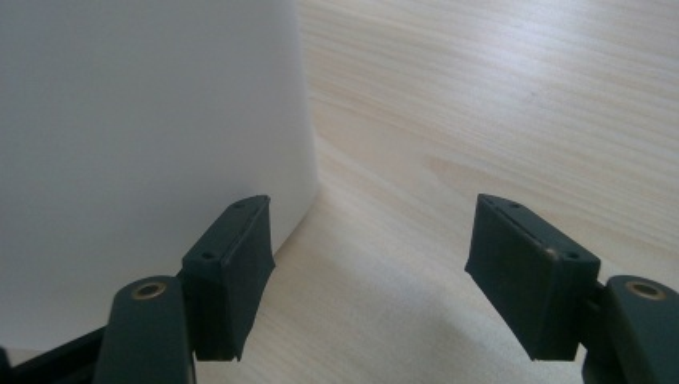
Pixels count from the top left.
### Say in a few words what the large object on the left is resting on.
A light wood-grain surface

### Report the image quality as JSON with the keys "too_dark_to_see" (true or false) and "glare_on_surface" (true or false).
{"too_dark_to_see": false, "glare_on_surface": true}

### Depth reading at the point at (498, 288)? Round it. Use a full sentence.
The estimated depth of the point at (498, 288) from the camera is 0.09 m.

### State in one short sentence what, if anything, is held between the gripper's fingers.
The gripper is open and holds nothing between its fingers.

### What's the depth of the spot seen at (144, 103) in this frame? Round it. Use a full sentence.
The spot seen at (144, 103) is at a depth of 0.08 m.

